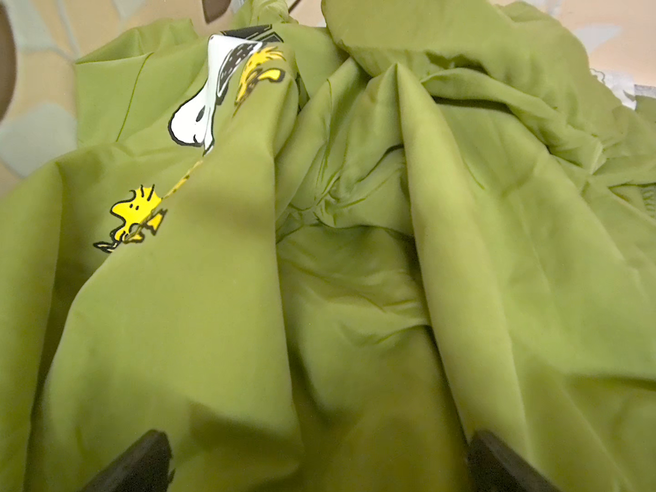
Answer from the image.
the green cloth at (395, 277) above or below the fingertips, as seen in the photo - Above.
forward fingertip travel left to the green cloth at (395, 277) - 7.0 cm.
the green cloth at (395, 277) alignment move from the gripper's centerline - 3.8 cm right, 2.0 cm up.
